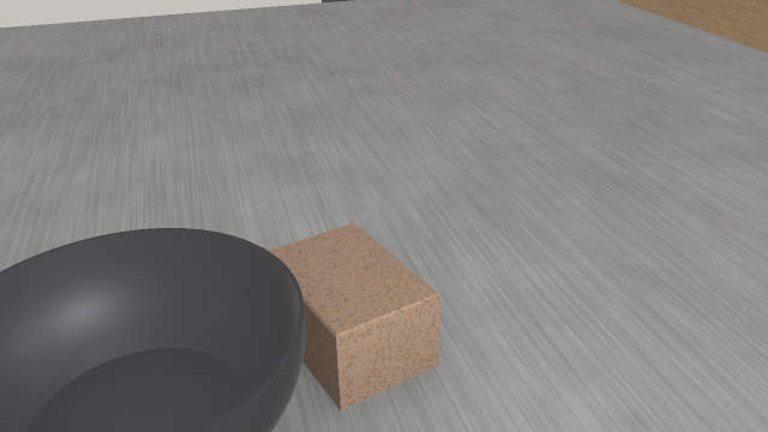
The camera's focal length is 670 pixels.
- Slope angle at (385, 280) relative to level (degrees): 0
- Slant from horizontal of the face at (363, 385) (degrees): 90
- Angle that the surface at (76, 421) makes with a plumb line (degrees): 90
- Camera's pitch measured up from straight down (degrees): 60
